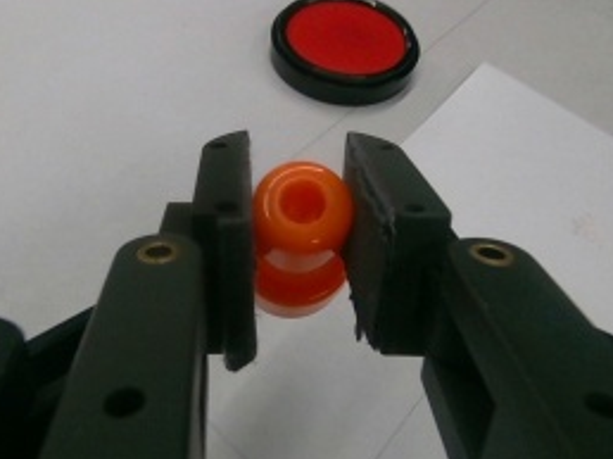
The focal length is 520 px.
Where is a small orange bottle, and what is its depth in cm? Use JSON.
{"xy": [300, 193], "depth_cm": 10.5}
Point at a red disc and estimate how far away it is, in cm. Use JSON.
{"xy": [343, 34], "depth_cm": 23.8}
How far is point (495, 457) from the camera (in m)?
0.062
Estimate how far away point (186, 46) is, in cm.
24.4
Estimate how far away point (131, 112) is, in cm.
21.7
